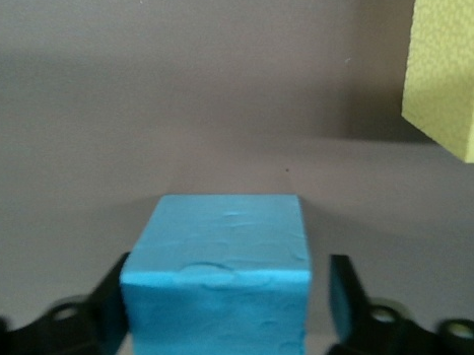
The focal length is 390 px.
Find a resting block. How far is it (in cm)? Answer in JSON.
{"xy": [216, 272], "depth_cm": 12.6}
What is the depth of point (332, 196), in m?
0.177
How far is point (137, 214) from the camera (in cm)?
18.0
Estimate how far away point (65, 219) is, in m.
0.181
